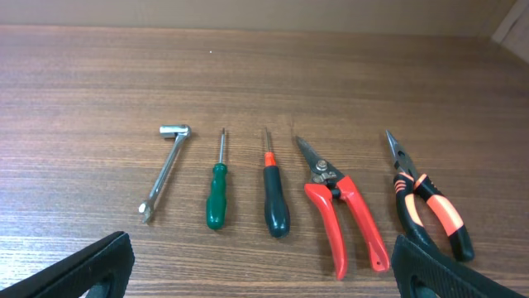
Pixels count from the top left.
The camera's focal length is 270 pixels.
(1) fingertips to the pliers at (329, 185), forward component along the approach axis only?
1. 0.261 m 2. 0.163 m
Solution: 2. 0.163 m
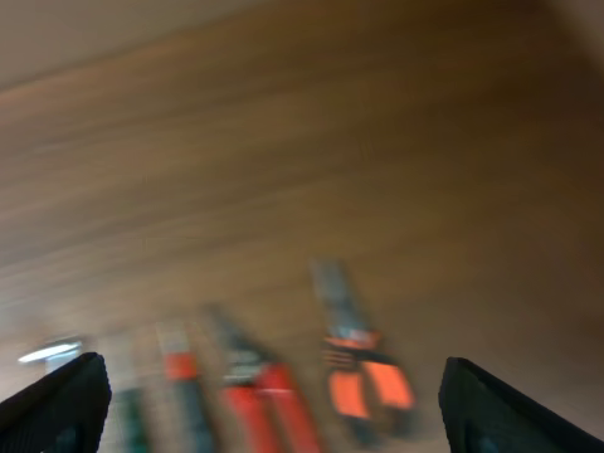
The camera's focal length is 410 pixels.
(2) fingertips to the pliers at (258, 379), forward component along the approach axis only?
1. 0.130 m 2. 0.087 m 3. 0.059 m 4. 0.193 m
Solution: 4. 0.193 m
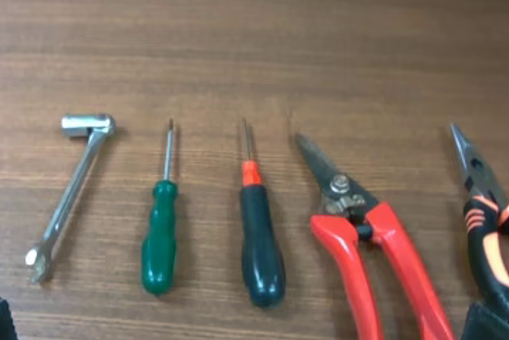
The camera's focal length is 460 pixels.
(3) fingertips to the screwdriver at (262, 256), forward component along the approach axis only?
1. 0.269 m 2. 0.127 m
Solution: 2. 0.127 m
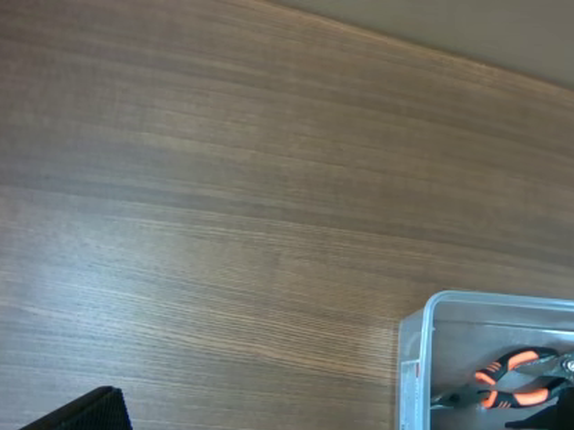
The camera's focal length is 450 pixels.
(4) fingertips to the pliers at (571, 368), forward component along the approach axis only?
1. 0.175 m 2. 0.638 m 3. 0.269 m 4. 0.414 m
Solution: 3. 0.269 m
